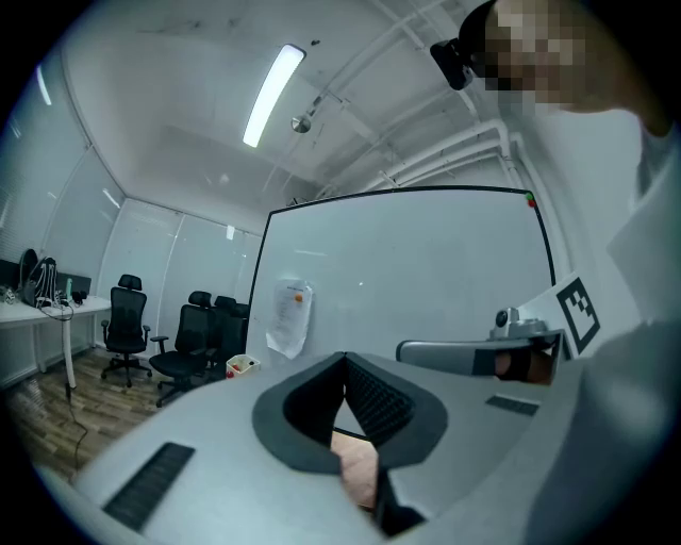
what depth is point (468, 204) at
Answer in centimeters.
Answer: 43 cm.
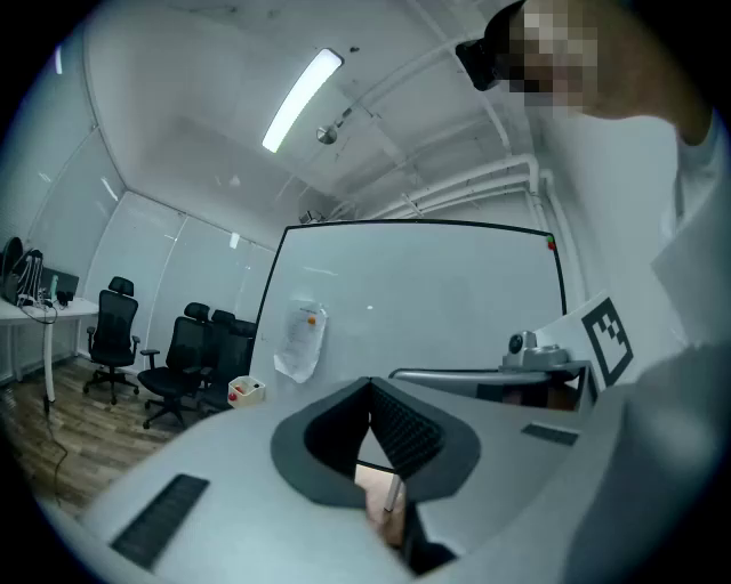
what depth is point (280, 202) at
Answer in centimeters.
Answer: 261 cm.
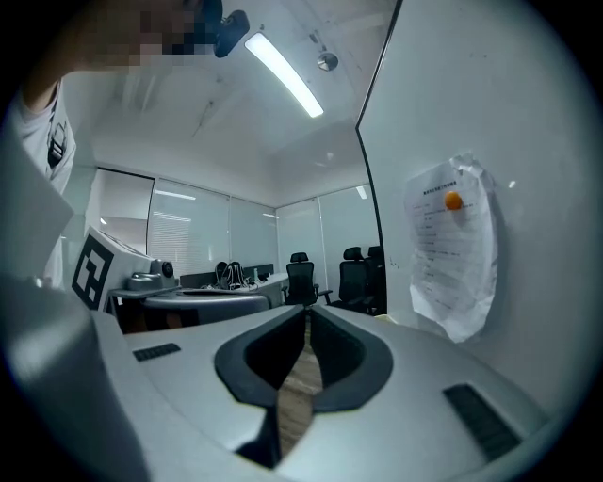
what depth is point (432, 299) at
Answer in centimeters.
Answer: 22 cm.
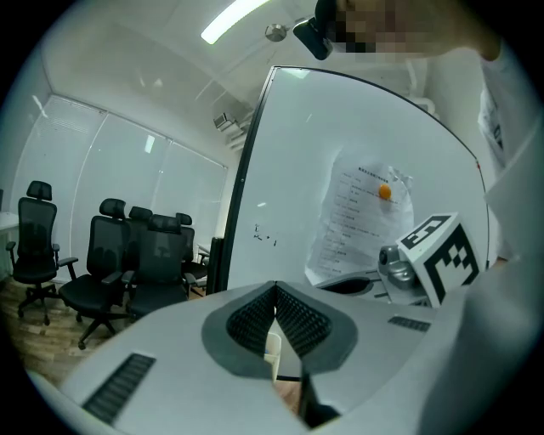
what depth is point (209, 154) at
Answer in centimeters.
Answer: 206 cm.
